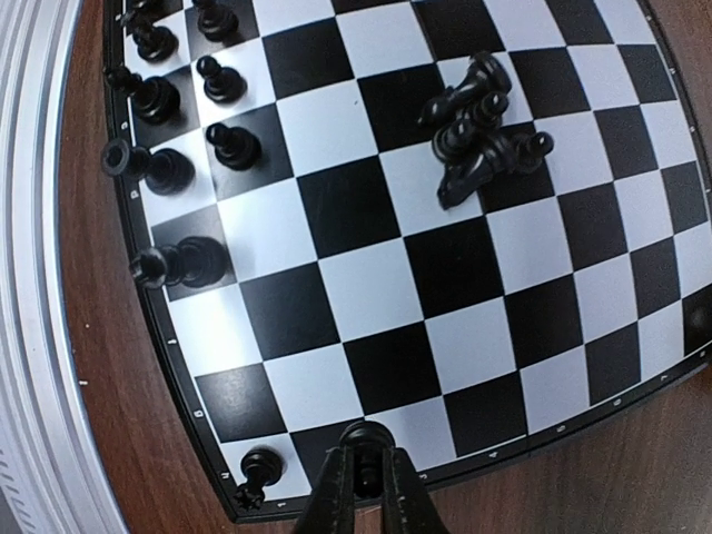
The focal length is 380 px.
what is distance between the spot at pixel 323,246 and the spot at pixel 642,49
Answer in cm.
18.4 cm

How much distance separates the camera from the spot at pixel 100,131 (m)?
0.150 m

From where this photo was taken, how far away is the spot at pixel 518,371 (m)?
0.139 m

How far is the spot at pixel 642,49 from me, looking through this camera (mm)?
131 mm

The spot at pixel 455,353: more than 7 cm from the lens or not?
yep

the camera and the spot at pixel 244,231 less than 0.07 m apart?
nope

